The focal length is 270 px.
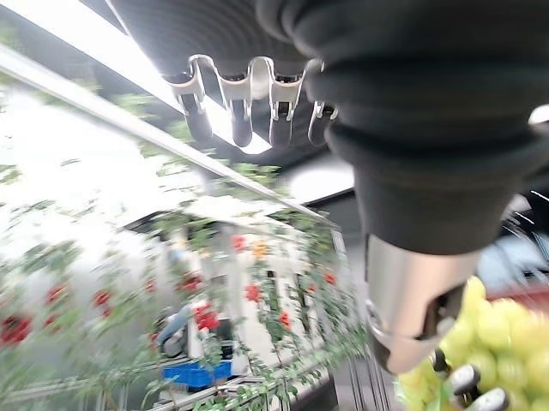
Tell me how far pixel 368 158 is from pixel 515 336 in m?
0.165

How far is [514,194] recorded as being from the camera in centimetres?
7.2

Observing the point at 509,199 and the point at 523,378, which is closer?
the point at 509,199

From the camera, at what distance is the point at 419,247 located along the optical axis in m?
0.081

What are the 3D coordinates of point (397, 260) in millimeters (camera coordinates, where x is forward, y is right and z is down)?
(90, 39, 13)

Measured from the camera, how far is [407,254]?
0.085 metres

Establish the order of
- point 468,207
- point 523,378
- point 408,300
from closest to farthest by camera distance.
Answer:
point 468,207 < point 408,300 < point 523,378

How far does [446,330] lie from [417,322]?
1.5 cm

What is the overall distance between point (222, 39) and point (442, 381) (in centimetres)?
22.3

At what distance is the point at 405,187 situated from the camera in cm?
6.6

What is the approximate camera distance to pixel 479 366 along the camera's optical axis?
6.35 inches

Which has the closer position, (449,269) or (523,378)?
(449,269)

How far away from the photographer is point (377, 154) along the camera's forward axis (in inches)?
2.56

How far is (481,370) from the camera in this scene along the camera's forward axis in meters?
0.160

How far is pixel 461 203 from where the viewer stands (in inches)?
2.70

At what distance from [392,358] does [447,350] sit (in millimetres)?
80

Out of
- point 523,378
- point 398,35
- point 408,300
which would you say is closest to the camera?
point 398,35

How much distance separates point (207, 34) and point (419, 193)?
69 millimetres

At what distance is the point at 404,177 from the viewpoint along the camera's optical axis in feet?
0.210

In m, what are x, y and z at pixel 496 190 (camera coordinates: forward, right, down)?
(0.066, 0.053, -0.008)

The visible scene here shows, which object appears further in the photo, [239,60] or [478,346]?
[478,346]

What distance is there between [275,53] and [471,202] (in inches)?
2.63

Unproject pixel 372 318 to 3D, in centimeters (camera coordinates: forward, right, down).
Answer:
(11.9, 4.1, 4.4)
